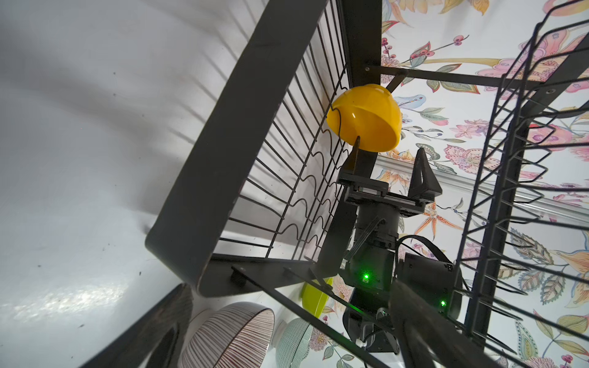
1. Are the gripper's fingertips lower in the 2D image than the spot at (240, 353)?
No.
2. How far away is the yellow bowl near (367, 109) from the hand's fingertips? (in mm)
Approximately 222 mm.
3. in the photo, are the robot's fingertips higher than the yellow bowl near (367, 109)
No.
